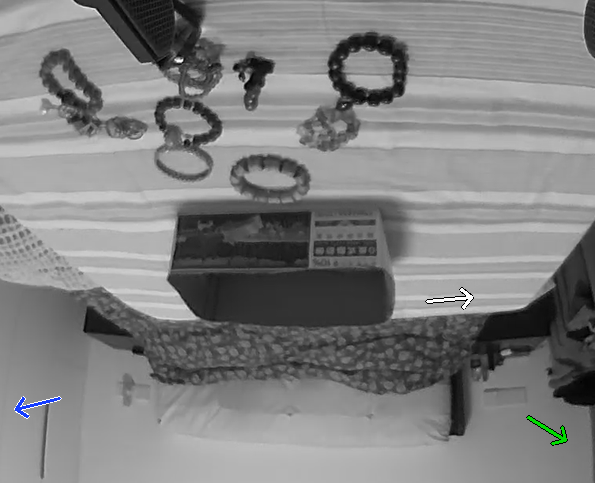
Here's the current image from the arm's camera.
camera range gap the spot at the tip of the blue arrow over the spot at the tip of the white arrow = 140 cm
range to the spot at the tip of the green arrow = 236 cm
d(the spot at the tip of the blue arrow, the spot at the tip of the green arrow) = 312 cm
